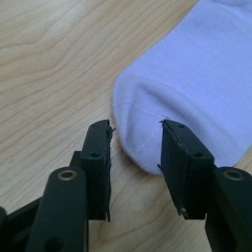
Give the depth of the point at [87, 156] relative to the camera. -> 2.9 inches
Give the depth of the sock at [214, 79] relative to the camera. -> 5.7 inches
Give the depth of the point at [99, 51] relative to the camera. -> 5.9 inches
Give the depth of the point at [108, 228] relative to the camera. -> 4.2 inches
Give the depth of the point at [86, 96] relative to the camera. -> 5.3 inches
Give the depth of the point at [147, 15] relative to the camera. -> 6.6 inches
what is distance of the point at [55, 151] to the camera -> 4.7 inches
Depth to the point at [10, 150], please. -> 4.6 inches
